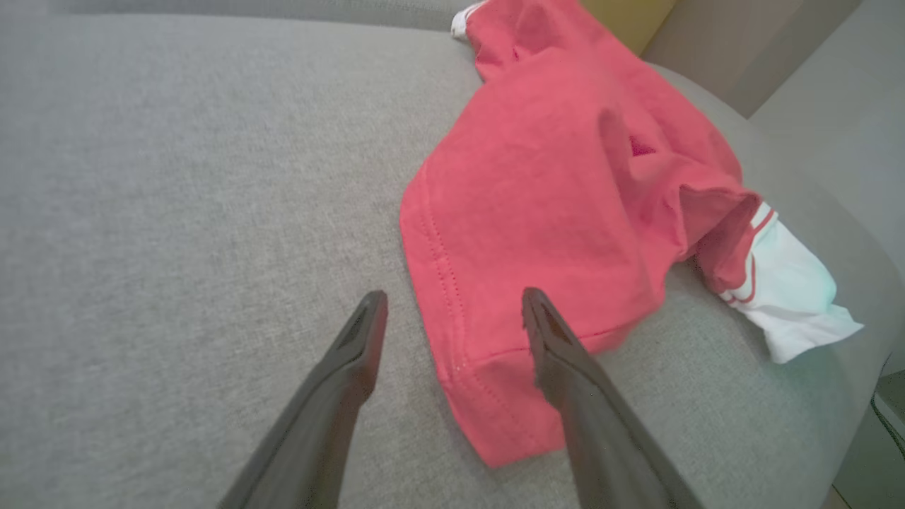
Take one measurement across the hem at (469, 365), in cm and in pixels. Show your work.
Actual size ≈ 11.3 cm
Edges: (403, 197), (509, 463)
Size in pixels = √((509 − 403)² + (463 − 197)²) = 286 px
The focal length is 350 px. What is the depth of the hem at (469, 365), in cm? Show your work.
Depth = focal length × actual size / size in pixels = 350 × 11.3 / 286 = 13.8 cm
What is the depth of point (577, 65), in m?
0.141
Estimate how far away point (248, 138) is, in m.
0.167
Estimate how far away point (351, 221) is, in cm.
15.7
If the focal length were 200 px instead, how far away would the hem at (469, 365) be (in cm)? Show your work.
Depth = focal length × actual size / size in pixels = 200 × 11.3 / 286 = 7.9 cm
